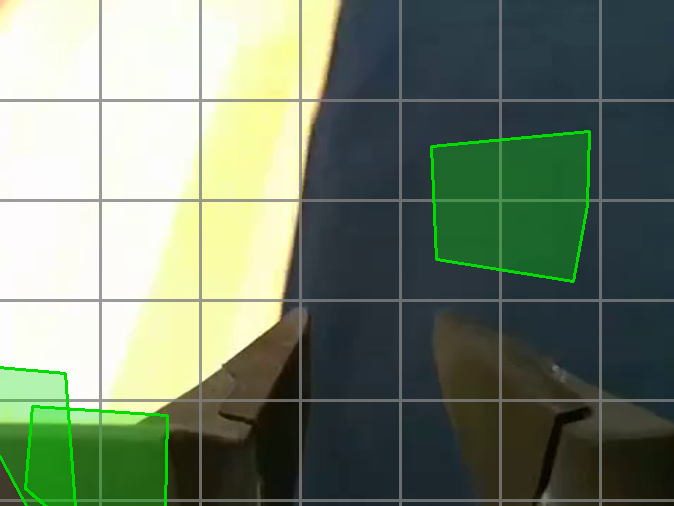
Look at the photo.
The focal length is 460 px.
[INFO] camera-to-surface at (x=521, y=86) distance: 22.5 centimeters.
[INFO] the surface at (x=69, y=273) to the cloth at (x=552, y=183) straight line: 24.0 centimeters.
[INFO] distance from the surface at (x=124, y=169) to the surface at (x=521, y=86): 22.5 centimeters.
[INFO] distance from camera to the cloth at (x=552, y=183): 19.3 centimeters.
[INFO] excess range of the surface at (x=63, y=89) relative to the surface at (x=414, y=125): 10.8 centimeters.
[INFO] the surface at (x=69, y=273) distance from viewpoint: 23.6 centimeters.
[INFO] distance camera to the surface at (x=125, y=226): 24.5 centimeters.
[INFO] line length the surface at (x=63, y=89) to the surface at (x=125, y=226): 16.6 centimeters.
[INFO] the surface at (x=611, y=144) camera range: 19.6 centimeters.
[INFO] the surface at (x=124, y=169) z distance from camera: 27.0 centimeters.
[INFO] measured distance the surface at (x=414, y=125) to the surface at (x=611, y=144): 8.7 centimeters.
